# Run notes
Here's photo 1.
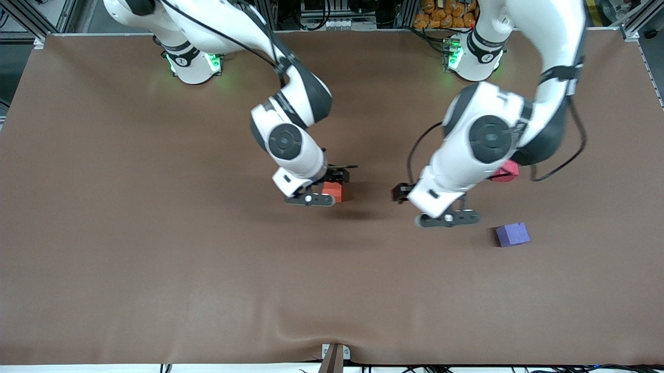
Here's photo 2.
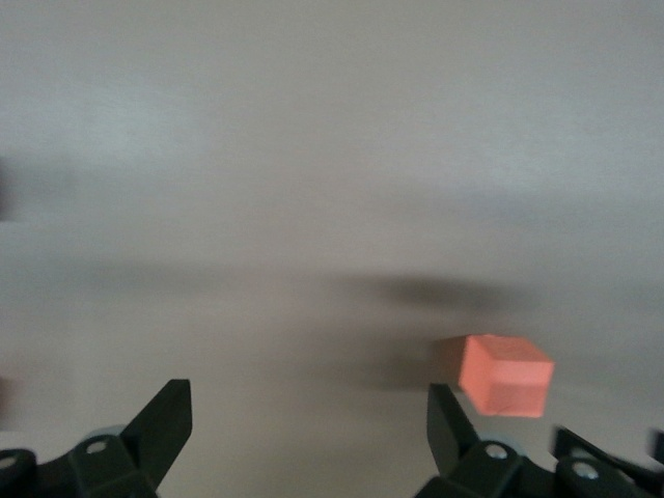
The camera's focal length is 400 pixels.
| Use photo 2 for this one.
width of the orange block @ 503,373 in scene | 88 mm |
